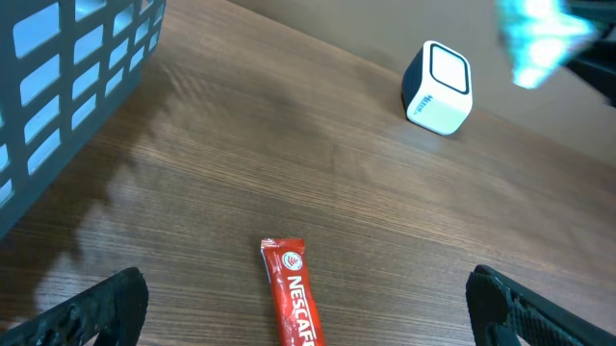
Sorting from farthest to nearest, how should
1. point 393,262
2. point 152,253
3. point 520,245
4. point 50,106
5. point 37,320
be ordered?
point 520,245
point 393,262
point 152,253
point 50,106
point 37,320

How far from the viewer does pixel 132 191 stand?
21.9 cm

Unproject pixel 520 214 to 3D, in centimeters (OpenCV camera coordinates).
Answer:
(28.6, 5.6, 41.9)

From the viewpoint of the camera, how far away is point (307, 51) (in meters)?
0.495

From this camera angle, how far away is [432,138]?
46.5cm

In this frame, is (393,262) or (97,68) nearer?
(97,68)

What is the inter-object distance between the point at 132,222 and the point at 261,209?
0.092 m

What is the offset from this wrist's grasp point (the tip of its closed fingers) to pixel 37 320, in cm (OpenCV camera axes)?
(-5.5, -0.4, -3.2)

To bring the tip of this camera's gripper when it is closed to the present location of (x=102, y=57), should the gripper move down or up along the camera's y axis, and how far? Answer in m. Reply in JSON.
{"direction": "up", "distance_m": 0.099}

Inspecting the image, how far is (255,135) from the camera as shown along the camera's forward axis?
1.017 ft

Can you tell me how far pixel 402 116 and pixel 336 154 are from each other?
18.4cm

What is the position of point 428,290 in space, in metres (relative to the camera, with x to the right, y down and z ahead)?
(0.103, 0.101, 0.267)

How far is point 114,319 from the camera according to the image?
0.257ft

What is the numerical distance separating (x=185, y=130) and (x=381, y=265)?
20.9 centimetres

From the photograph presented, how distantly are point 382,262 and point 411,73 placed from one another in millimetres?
344

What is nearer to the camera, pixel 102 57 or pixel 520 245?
pixel 102 57

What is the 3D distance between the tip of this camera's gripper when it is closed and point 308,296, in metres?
0.119

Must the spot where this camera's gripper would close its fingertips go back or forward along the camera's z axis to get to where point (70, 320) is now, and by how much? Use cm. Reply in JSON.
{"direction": "back", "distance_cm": 3.0}

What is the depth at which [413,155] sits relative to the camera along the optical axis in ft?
1.341

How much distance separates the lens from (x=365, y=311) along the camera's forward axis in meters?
0.230

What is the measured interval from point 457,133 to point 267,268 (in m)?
0.430

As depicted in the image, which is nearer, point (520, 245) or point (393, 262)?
point (393, 262)

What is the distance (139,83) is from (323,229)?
0.686ft

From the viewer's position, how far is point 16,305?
154 millimetres

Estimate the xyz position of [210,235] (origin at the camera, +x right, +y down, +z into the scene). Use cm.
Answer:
(-6.9, 4.4, 22.0)

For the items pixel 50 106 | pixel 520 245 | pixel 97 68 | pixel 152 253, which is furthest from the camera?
pixel 520 245

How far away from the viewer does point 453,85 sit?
45.6 centimetres
